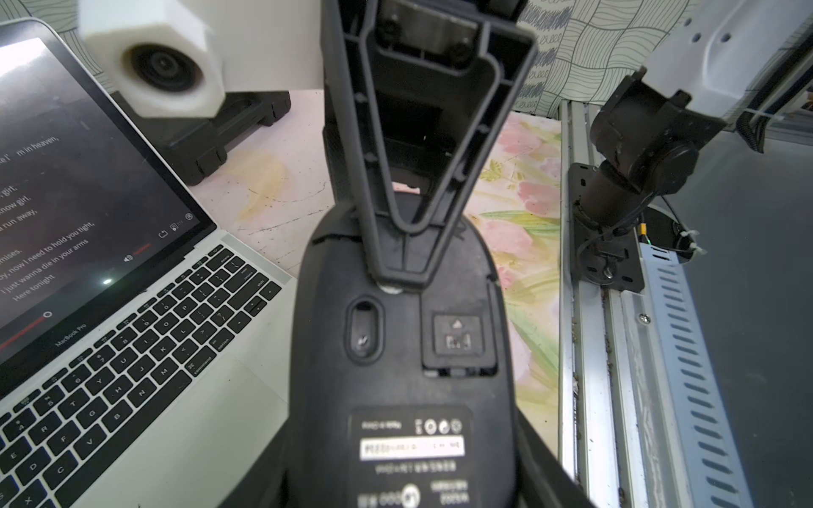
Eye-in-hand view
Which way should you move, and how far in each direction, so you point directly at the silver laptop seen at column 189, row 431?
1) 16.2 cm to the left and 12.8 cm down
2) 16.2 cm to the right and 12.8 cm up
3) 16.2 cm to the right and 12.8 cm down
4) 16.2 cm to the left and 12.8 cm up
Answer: 1) 16.2 cm to the left and 12.8 cm down
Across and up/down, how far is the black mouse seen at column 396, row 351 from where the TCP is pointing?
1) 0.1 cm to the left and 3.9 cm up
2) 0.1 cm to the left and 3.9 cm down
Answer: 1) 0.1 cm to the left and 3.9 cm up
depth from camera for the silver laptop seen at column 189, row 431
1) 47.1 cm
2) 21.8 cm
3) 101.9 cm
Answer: 2) 21.8 cm
